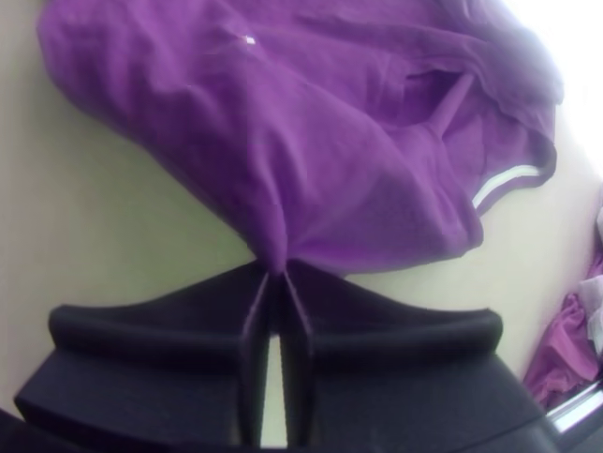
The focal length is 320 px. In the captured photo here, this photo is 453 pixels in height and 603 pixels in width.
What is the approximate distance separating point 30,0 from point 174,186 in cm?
20.4

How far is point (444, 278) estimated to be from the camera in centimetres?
18.7

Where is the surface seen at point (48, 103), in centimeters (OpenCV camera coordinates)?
(-14.6, -6.5, 13.3)

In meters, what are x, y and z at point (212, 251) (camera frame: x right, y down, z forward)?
(-0.043, 0.013, 0.151)

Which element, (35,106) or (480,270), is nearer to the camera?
(35,106)

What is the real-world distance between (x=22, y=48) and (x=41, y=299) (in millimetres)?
165

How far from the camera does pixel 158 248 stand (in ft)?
0.472

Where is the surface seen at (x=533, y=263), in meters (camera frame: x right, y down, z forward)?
(0.194, 0.038, 0.218)

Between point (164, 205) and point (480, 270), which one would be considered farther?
point (480, 270)

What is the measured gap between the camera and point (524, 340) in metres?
0.205

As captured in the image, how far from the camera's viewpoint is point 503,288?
0.665 ft

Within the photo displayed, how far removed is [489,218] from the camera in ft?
0.679

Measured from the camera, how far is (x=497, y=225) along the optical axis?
0.685ft

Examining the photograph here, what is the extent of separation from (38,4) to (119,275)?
21.1 centimetres

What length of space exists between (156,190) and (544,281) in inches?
11.89

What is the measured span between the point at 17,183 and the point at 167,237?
0.095 metres

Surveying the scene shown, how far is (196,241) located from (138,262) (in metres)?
0.031

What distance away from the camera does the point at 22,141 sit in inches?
4.95

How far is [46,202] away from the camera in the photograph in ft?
0.420

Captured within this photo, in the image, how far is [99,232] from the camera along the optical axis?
0.136 m
